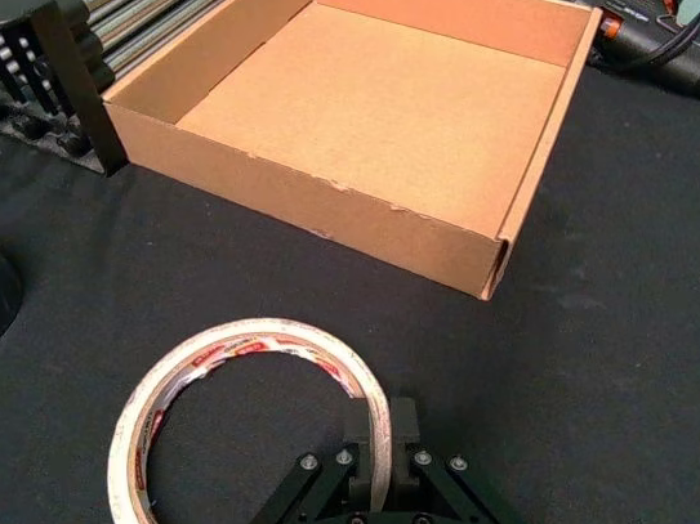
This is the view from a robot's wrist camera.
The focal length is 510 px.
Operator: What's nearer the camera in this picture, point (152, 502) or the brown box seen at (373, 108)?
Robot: point (152, 502)
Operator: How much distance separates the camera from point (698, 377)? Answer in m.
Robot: around 0.192 m
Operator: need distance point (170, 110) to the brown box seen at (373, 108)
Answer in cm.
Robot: around 11.3 cm
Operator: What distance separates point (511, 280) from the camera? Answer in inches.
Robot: around 8.7 in
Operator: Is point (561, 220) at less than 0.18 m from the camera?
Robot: no
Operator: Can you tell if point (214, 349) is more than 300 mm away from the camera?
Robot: no
